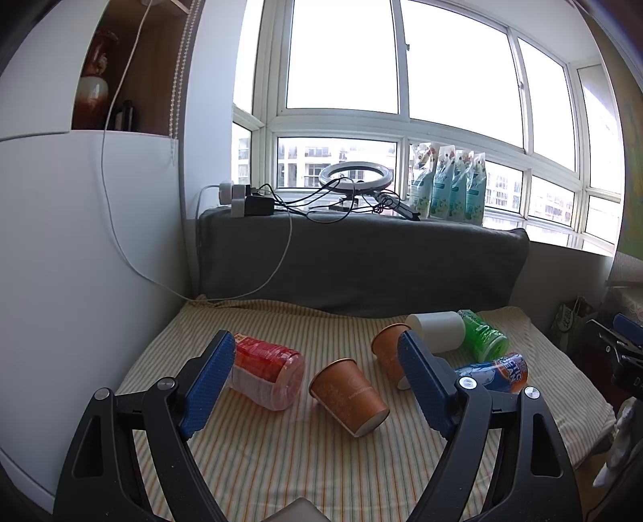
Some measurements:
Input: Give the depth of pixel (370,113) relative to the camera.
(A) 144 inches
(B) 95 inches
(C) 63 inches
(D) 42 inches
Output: (D) 42 inches
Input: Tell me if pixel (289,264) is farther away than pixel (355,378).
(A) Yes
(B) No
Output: (A) Yes
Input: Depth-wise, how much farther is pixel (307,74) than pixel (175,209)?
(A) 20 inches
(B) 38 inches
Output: (A) 20 inches
